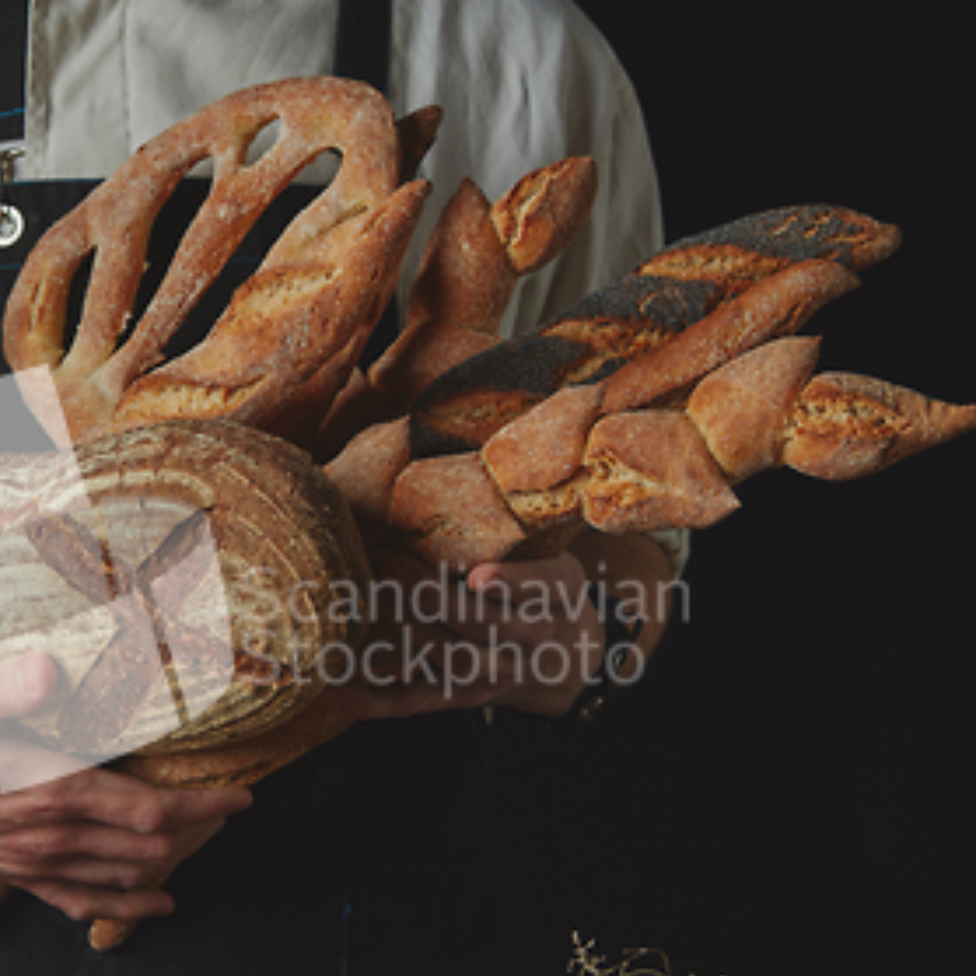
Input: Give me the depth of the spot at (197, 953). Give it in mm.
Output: 1184 mm.
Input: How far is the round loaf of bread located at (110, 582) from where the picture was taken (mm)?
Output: 882 mm.
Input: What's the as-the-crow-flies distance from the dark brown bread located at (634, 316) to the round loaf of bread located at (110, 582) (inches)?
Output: 11.5 in.
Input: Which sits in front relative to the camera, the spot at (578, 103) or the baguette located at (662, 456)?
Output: The baguette located at (662, 456).
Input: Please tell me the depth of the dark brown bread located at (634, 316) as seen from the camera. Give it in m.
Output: 0.949 m.
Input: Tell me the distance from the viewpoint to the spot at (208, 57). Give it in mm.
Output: 1223 mm.
